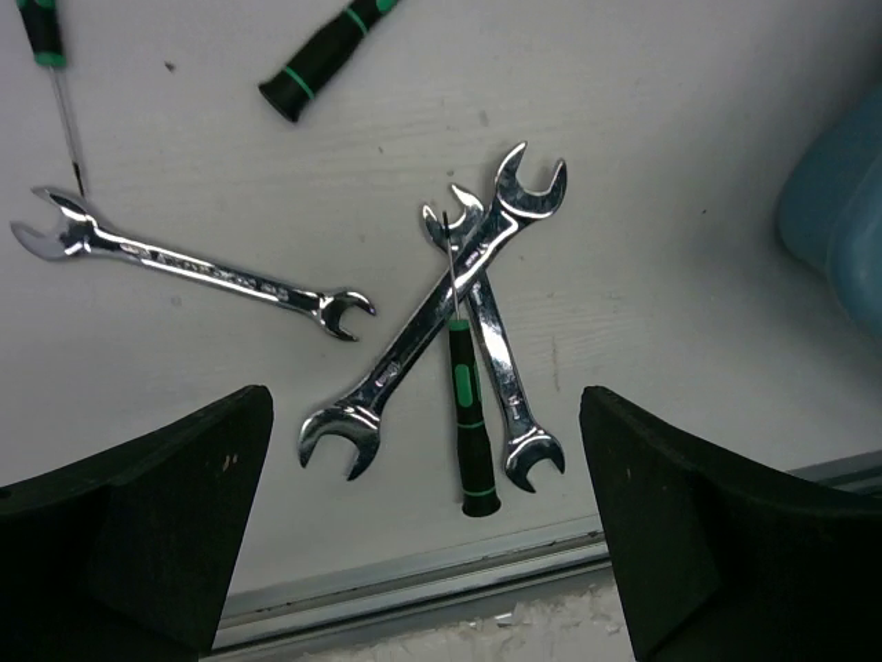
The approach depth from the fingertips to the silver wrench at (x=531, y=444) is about 4.9 cm.
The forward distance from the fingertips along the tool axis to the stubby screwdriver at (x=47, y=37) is 13.5 cm.
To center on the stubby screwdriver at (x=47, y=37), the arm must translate left.
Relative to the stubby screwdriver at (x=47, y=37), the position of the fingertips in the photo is lower.
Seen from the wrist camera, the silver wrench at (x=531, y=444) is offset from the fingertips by 5.0 cm right.
